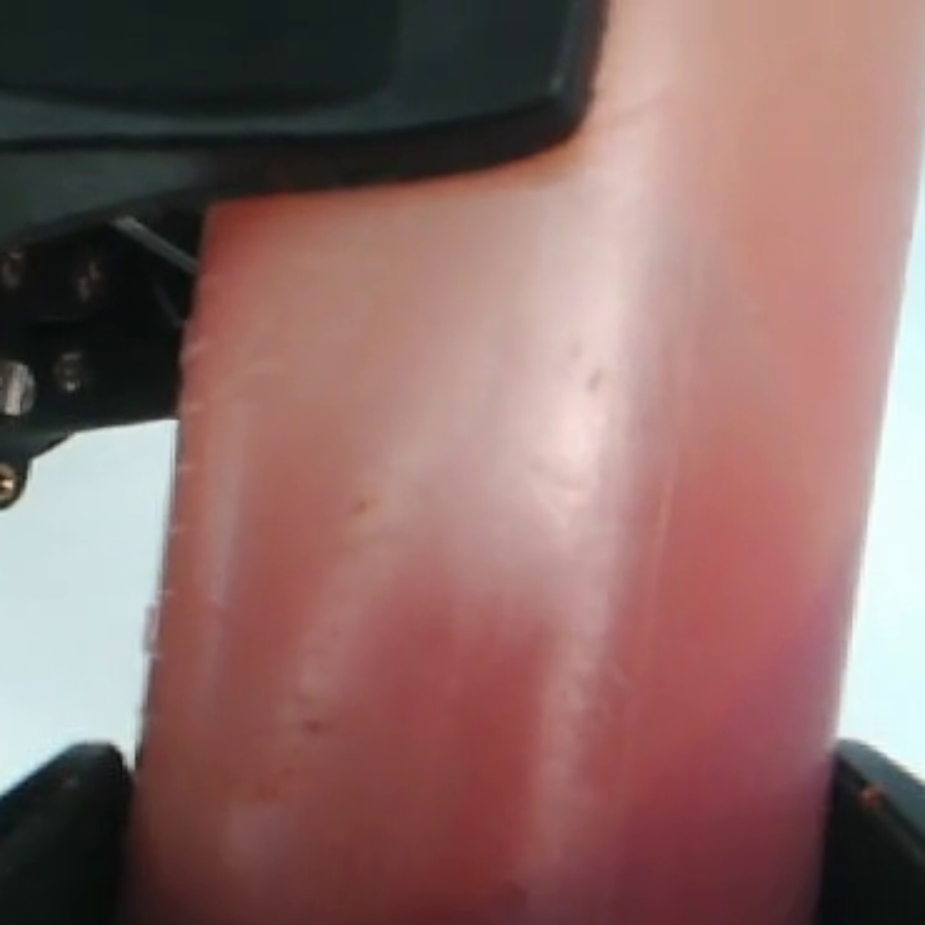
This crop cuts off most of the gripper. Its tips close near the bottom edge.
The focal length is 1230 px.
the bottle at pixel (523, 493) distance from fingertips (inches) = 1.9
